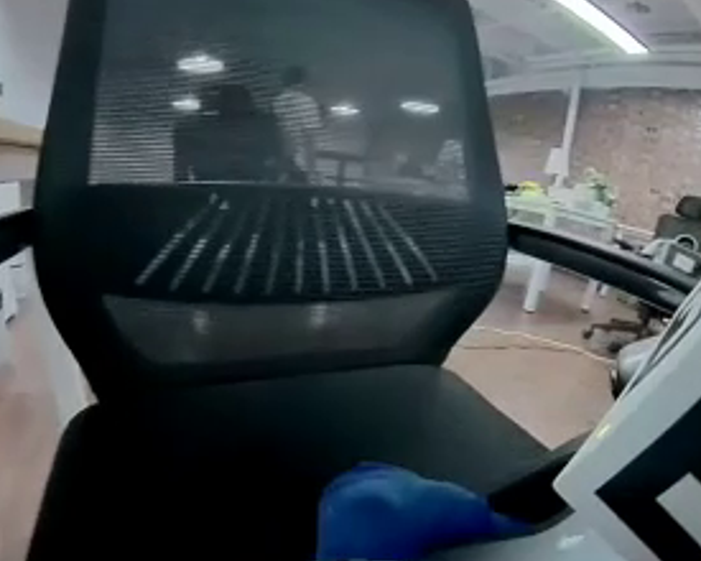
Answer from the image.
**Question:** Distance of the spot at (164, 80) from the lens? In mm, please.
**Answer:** About 350 mm.

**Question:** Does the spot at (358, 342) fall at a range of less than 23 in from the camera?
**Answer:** Yes.

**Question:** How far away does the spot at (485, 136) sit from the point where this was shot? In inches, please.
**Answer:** About 18.4 in.

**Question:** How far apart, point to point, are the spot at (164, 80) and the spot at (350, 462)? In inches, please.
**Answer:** About 16.0 in.

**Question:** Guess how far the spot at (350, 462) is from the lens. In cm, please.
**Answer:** About 31.9 cm.

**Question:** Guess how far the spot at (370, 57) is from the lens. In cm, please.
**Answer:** About 43.9 cm.

